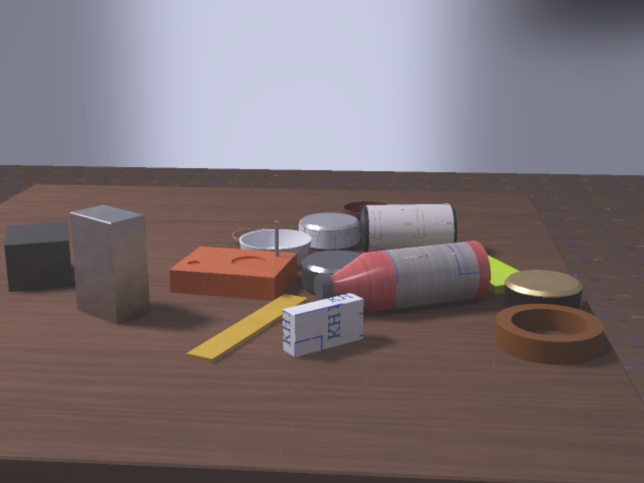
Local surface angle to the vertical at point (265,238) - 15 degrees
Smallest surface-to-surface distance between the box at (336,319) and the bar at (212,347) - 0.05 metres
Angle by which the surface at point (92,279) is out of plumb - 0 degrees
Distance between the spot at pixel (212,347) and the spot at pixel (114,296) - 0.14 metres
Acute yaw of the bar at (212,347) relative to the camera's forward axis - 27 degrees
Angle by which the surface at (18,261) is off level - 90 degrees
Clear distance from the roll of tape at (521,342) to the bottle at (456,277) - 0.07 metres
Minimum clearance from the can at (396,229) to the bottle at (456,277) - 0.12 metres
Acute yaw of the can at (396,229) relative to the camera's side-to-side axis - 4 degrees
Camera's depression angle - 16 degrees
